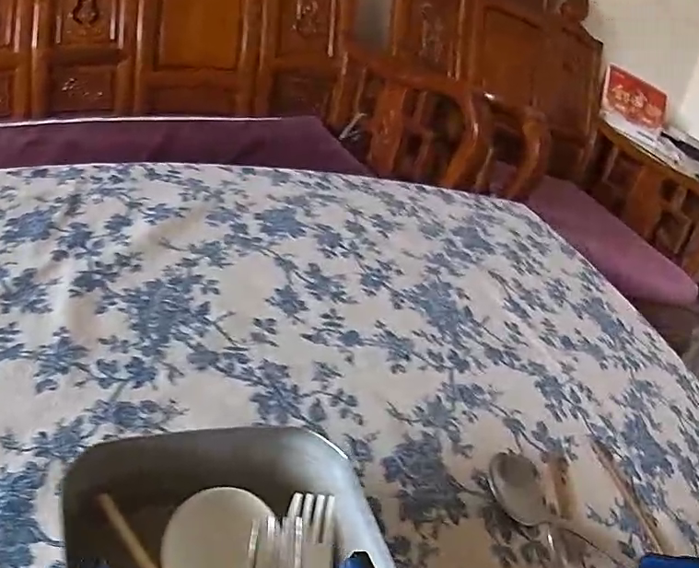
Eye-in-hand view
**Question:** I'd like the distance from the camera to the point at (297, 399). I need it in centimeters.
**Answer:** 34.1 centimeters

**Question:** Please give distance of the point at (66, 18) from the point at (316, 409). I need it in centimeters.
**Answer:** 110.5 centimeters

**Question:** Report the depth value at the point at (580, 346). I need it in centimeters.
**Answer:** 51.8 centimeters

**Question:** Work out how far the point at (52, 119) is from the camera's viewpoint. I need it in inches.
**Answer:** 41.4 inches

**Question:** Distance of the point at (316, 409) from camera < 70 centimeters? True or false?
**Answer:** True

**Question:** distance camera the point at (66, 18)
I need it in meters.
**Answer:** 1.022 meters

